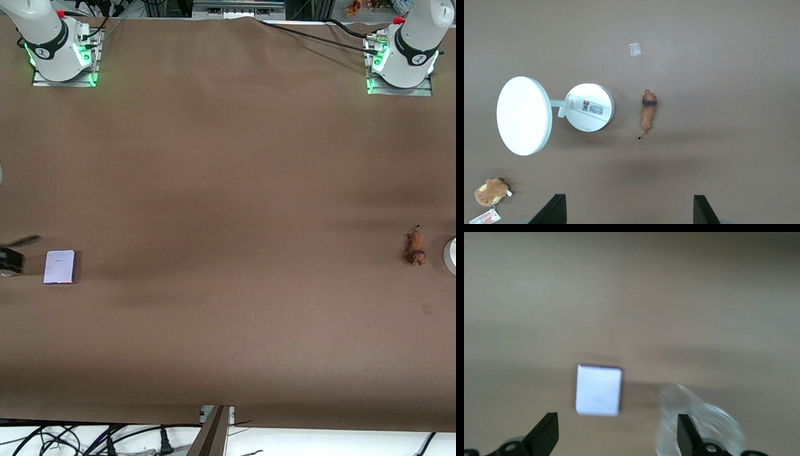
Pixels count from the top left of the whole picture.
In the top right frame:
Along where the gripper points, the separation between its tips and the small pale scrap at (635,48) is 38cm.
